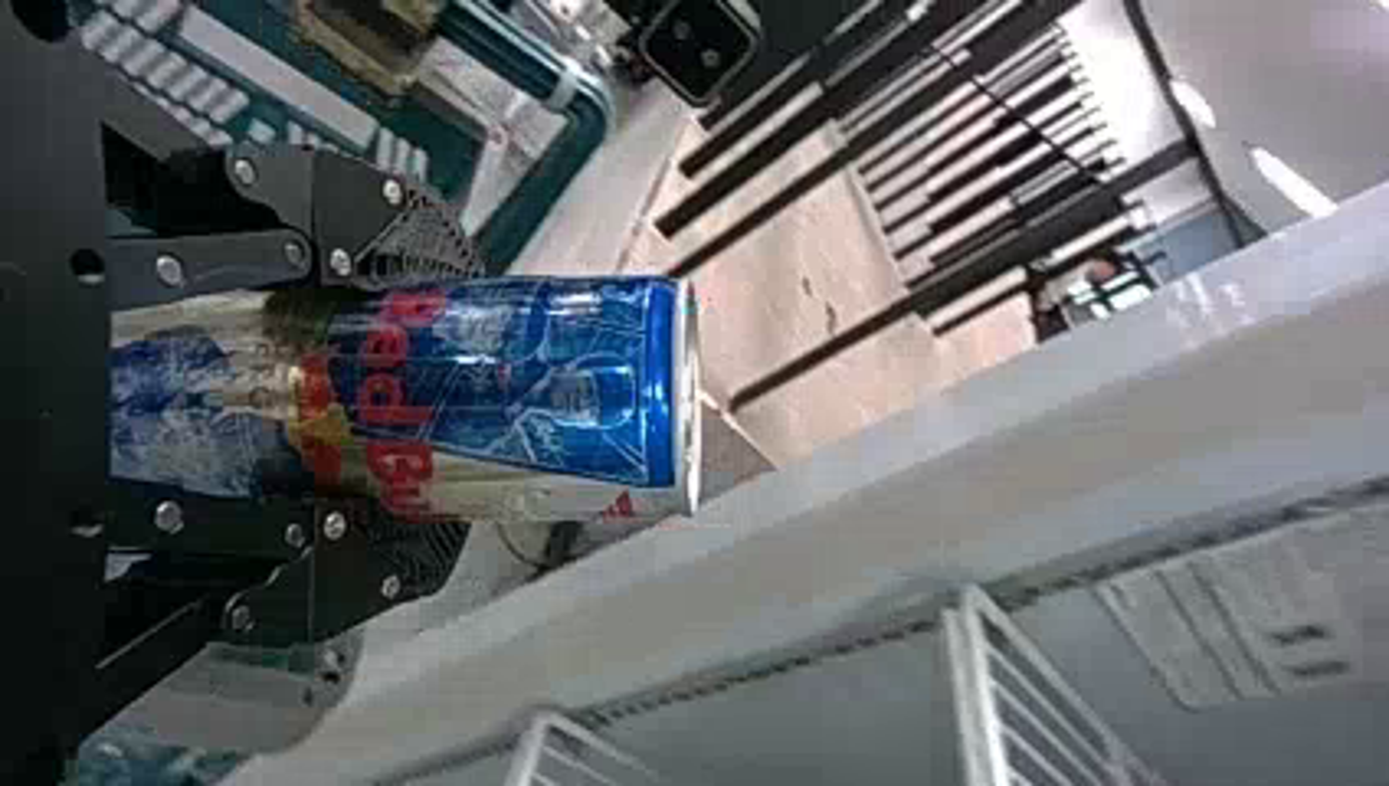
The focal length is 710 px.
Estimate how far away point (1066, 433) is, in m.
0.26
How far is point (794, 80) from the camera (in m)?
1.67
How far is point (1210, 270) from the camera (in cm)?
24.7
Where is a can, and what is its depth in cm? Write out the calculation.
Position in the image: (476, 401)
Edge pixels: (406, 293), (406, 515)
Apparent size = 515 − 293 = 222 px
True size ≈ 4.6 cm
Depth = focal length × true size ÷ apparent size = 710 × 4.6 ÷ 222 = 14.7 cm
